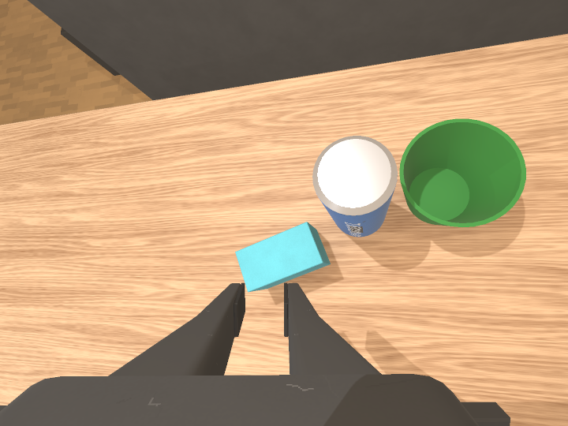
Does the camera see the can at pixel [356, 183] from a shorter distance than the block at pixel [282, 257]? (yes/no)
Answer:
yes
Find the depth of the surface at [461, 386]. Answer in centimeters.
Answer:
about 26.7 centimeters
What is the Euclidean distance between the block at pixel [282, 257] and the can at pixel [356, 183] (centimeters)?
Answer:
about 11.1 centimeters
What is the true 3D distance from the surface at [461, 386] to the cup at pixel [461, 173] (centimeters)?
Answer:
about 19.2 centimeters
